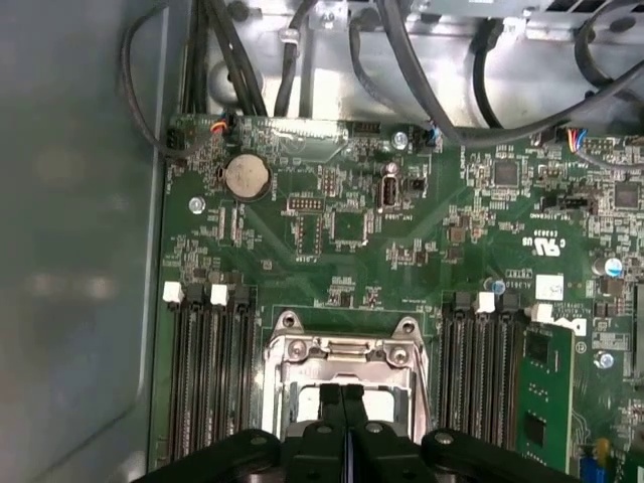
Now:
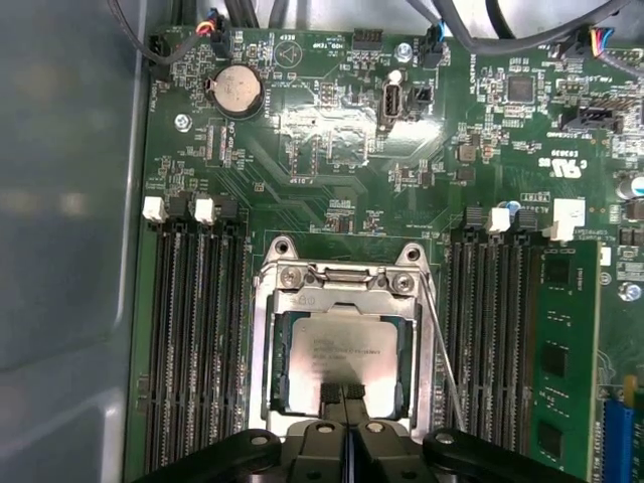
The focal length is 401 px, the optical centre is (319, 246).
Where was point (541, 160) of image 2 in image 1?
[525, 239]
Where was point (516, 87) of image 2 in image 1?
[502, 172]
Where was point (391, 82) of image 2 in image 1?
[389, 174]
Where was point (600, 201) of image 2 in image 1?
[577, 277]
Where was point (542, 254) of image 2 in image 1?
[525, 330]
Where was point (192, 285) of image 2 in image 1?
[207, 356]
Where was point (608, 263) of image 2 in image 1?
[584, 333]
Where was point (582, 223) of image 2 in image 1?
[561, 298]
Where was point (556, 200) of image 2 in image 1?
[538, 276]
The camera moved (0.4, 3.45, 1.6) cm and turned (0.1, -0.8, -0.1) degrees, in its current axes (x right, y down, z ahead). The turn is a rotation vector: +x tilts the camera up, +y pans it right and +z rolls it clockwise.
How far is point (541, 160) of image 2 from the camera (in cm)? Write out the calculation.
In image 1: (525, 239)
Lens distortion: small
With the camera's turn undone = (525, 239) rotated by (-0.1, 0.8, 0.1) degrees = (532, 240)
Shift in y = 240 - 160 = 80 px
Pixels from centre = 240 - 246 = -6 px
Depth = (focal length * move down - pixels from centre * move ahead) / shift = (401 * 3.45 - (-6) * 1.6) / 80 = (1383.45 - (-9.6)) / 80 = 1393.05 / 80 = 17.4 cm
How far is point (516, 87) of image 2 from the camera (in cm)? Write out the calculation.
In image 1: (502, 172)
Lens distortion: small
With the camera's turn undone = (502, 172) rotated by (-0.1, 0.8, 0.1) degrees = (509, 173)
Shift in y = 173 - 87 = 86 px
Pixels from centre = 173 - 246 = -73 px
Depth = (focal length * move down - pixels from centre * move ahead) / shift = (401 * 3.45 - (-73) * 1.6) / 86 = (1383.45 - (-116.8)) / 86 = 1500.25 / 86 = 17.4 cm
